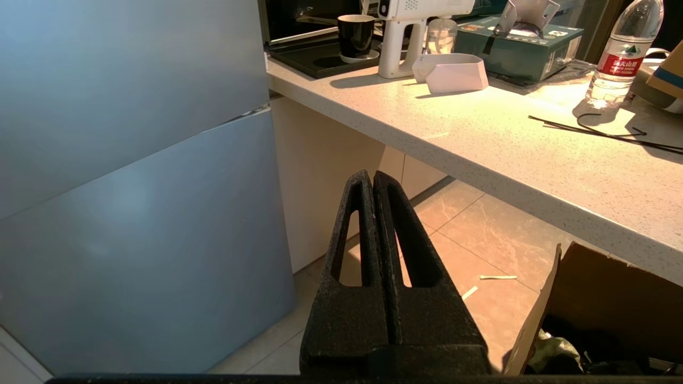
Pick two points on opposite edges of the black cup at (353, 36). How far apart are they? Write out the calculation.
Real size ≈ 8.2 cm
Endpoints: (339, 36), (372, 36)
Size in the image = 372 − 339 = 33 px
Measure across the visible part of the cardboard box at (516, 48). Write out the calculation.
Real size ≈ 28.2 cm
Endpoints: (455, 40), (573, 57)
Size in the image = √((573 − 455)² + (57 − 40)²) = 119 px
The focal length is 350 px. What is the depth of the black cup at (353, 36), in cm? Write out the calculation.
Distance = focal length × real size ÷ size in the image = 350 × 8.2 ÷ 33 = 87.0 cm
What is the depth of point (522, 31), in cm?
77.2
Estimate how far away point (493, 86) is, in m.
0.760
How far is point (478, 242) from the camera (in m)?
1.555
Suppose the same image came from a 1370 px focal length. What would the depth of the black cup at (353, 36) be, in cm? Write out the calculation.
Distance = focal length × real size ÷ size in the image = 1370 × 8.2 ÷ 33 = 340.4 cm
